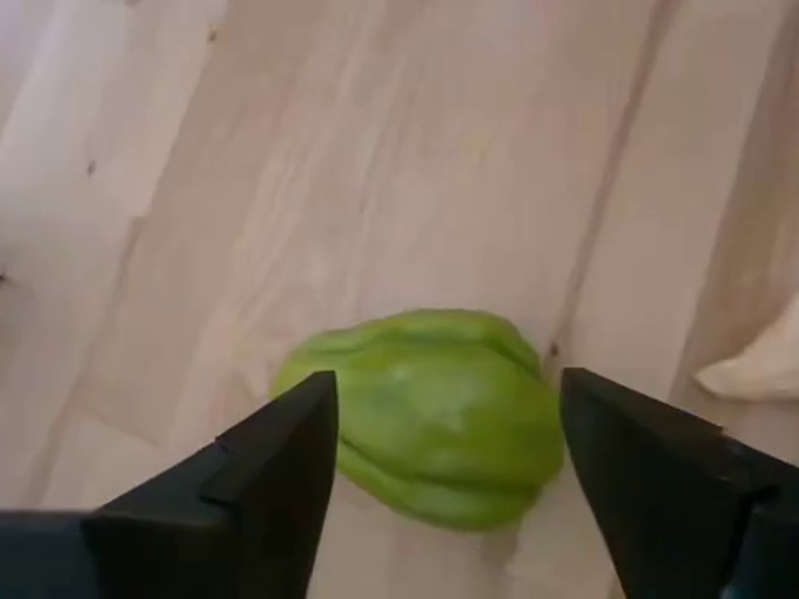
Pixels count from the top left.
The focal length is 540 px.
the green squash offset from the jaw tips along pointing direction ... 0.04 m
in-plane offset from the tool axis to the green squash ... right by 0.01 m, then down by 0.04 m
